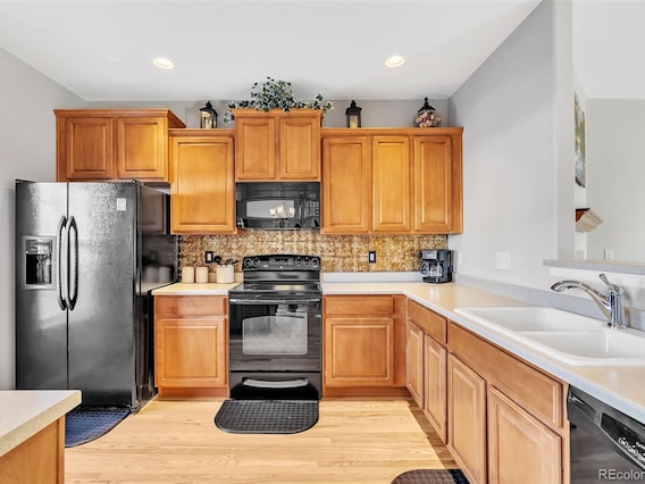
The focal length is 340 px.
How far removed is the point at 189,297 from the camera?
8.84 feet

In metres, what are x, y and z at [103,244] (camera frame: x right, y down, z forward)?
(-1.60, 0.02, 2.45)

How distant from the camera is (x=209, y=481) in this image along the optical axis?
183 centimetres

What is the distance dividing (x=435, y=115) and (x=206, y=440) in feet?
10.3

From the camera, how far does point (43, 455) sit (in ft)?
2.38

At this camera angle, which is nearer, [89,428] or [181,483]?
[181,483]

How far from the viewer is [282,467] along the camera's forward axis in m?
1.95

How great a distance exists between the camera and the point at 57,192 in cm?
243

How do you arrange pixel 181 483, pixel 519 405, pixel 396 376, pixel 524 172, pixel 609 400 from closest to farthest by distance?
pixel 609 400
pixel 519 405
pixel 181 483
pixel 524 172
pixel 396 376

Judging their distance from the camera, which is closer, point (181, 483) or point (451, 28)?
point (181, 483)

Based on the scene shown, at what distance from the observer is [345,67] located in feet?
8.77

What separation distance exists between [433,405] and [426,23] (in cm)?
235

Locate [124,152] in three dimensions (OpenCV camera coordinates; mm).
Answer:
(-1701, -764, 2884)

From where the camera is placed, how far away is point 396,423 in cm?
243

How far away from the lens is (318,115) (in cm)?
292

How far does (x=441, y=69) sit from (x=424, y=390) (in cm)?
239

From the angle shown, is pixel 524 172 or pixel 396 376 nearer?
pixel 524 172

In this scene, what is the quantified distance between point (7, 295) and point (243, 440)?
6.40 ft

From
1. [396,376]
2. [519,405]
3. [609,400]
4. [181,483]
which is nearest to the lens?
[609,400]

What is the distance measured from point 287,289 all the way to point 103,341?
1.41 metres

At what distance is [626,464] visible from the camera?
886mm

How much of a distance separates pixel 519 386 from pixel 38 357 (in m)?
3.03

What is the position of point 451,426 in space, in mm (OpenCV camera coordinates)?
(695, 999, 1894)
